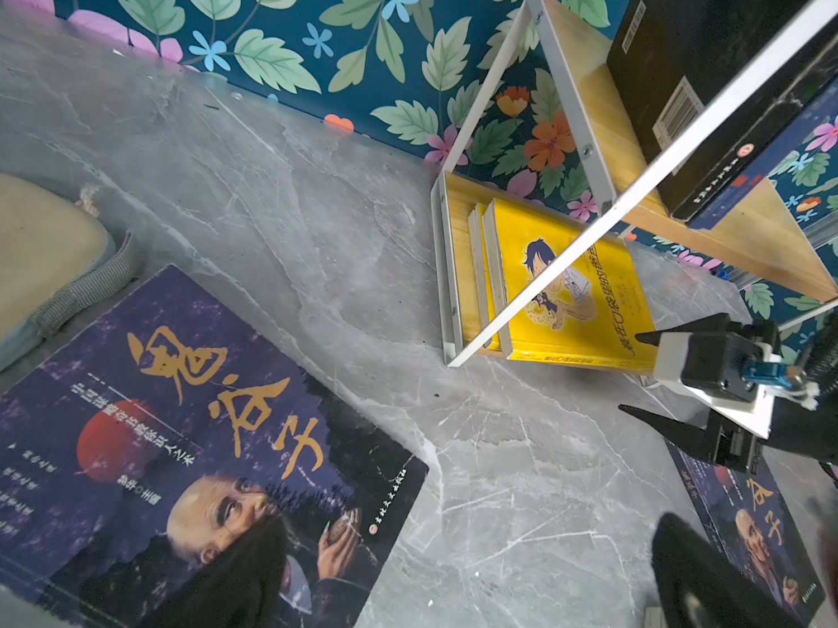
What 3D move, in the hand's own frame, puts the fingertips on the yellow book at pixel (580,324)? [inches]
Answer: Right: 4.4 in, down: 3.1 in, forward: 10.4 in.
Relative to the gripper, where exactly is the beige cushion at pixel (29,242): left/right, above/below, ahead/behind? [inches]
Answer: Left: 9.1 in, up: 1.4 in, forward: 5.3 in.
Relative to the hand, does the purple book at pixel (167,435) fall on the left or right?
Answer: Left.
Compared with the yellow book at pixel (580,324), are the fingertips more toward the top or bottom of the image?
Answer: Bottom.
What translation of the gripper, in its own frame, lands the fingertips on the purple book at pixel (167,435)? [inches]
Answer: Left: 6.6 in, down: 2.3 in, forward: 4.0 in.
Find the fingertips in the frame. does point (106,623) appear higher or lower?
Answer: Lower.
